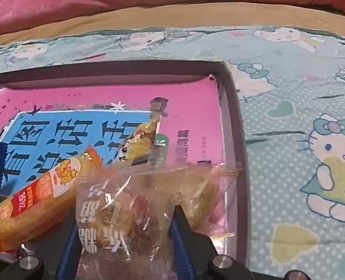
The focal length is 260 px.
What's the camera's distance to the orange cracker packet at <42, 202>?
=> about 13.0 cm
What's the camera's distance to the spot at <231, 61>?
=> about 31.6 cm
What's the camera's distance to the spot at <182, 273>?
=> about 8.3 cm
